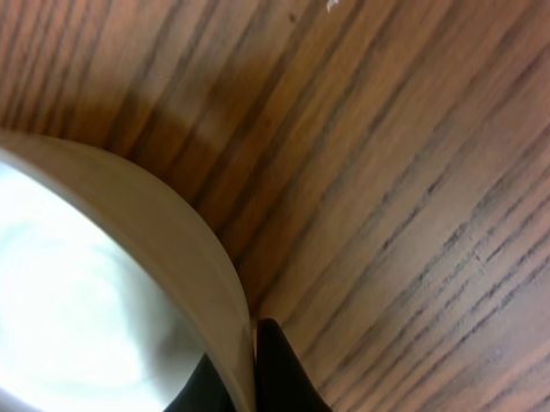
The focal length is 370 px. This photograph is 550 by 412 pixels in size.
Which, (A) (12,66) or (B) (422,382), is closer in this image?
(A) (12,66)

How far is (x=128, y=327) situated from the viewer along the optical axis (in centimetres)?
11.3

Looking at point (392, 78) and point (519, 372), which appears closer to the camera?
point (392, 78)

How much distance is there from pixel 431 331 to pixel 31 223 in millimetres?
120

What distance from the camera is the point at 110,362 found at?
11.8cm

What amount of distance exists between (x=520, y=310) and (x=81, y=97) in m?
0.131

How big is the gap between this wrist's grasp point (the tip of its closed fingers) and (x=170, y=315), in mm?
28

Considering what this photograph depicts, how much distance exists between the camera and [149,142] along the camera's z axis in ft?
0.314

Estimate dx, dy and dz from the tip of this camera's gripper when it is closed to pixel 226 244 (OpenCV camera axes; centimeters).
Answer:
(-0.6, -2.4, 0.9)

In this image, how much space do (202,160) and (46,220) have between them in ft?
0.164

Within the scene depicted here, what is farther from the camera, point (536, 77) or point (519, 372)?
point (519, 372)

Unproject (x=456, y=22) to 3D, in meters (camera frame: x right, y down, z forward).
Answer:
(0.040, -0.041, 0.085)

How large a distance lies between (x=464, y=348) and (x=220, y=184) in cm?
8.4

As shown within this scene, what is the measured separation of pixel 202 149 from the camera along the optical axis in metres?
0.096

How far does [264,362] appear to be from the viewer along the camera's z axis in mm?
69

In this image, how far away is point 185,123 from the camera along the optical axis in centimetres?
9.4

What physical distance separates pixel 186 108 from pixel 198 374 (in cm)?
6.2

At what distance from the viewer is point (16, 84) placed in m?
0.092

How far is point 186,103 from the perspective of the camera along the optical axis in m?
0.092

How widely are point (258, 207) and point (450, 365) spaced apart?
74 millimetres

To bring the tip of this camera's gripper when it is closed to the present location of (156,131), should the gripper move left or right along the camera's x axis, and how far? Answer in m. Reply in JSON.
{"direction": "left", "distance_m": 0.023}

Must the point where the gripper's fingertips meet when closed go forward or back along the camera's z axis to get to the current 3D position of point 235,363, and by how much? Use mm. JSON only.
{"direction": "back", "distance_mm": 28}

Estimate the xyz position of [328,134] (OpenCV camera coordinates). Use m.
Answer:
(0.013, -0.018, 0.094)

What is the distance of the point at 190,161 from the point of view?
0.318 ft

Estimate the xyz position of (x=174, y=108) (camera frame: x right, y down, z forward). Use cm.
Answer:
(-2.6, -2.5, 9.3)
